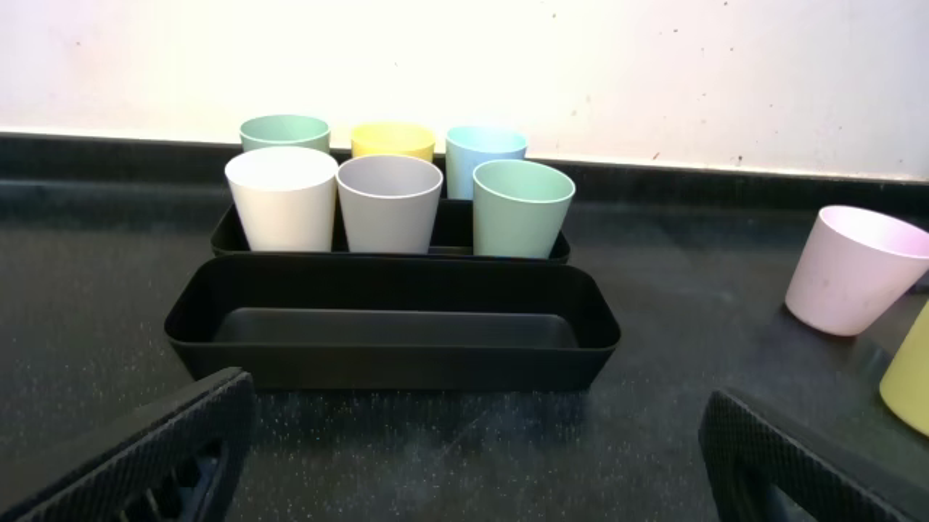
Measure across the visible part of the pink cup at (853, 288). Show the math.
Physical span ≈ 10.3 cm
Edges: (836, 333), (883, 215)
Span in pixels = √((883 − 836)² + (333 − 215)²) = 127 px
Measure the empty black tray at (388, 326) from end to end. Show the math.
Physical span ≈ 27.7 cm
Edges: (167, 320), (616, 324)
Span in pixels = √((616 − 167)² + (324 − 320)²) = 449 px
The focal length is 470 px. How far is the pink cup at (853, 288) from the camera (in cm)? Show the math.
Depth = focal length × physical span / span in pixels = 470 × 10.3 / 127 = 38.1 cm
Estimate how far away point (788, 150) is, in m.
0.579
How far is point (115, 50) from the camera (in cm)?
45.8
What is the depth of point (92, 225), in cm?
41.9
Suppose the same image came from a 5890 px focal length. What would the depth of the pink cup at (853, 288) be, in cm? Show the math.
Depth = focal length × physical span / span in pixels = 5890 × 10.3 / 127 = 477.7 cm
